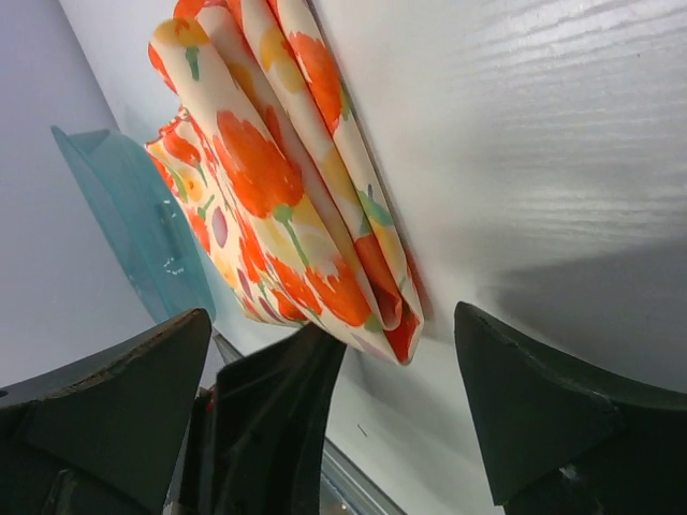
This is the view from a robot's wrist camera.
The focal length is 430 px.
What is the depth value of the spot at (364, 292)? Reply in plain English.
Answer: The distance between the lens and the spot at (364, 292) is 18.1cm.
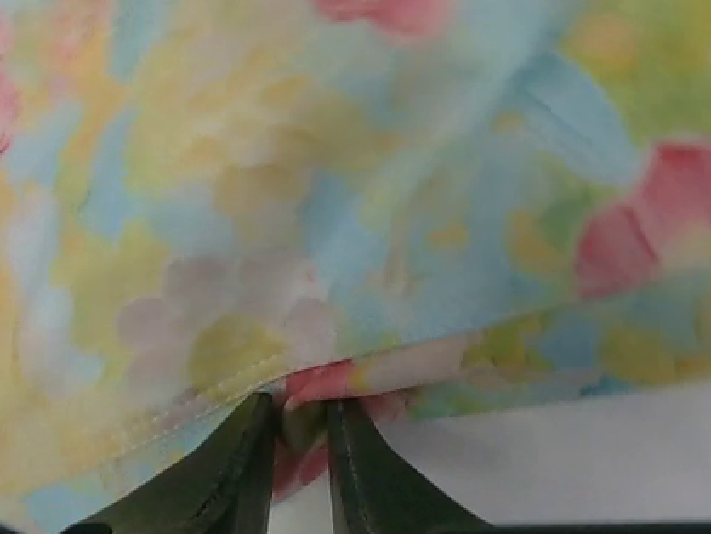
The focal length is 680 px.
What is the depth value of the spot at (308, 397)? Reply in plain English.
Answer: The distance between the lens and the spot at (308, 397) is 14.5cm.
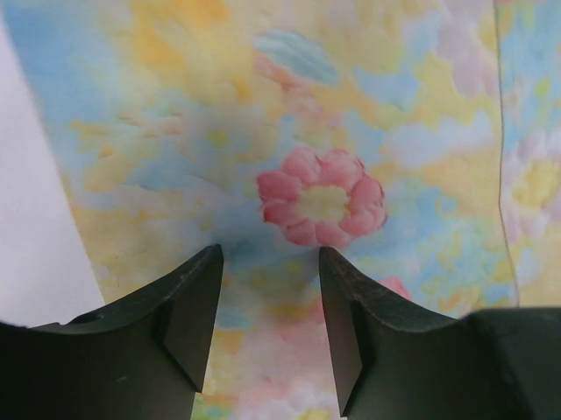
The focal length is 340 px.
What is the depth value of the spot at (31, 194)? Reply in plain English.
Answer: The distance between the lens and the spot at (31, 194) is 13.7cm.
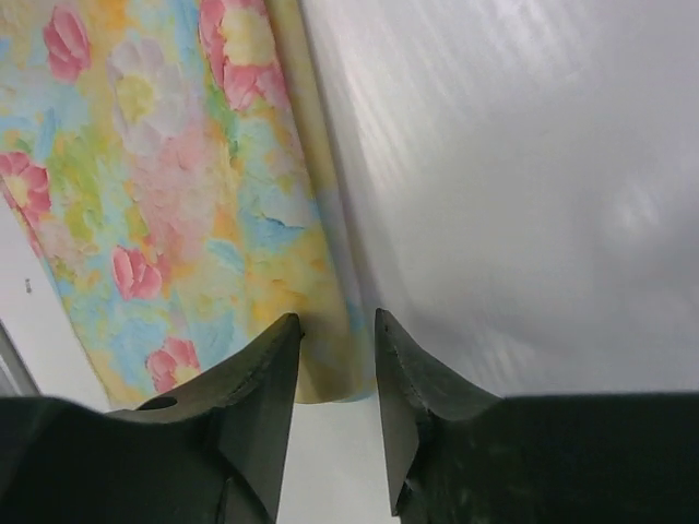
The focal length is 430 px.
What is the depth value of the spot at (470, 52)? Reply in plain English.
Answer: The distance between the lens and the spot at (470, 52) is 12.1cm.
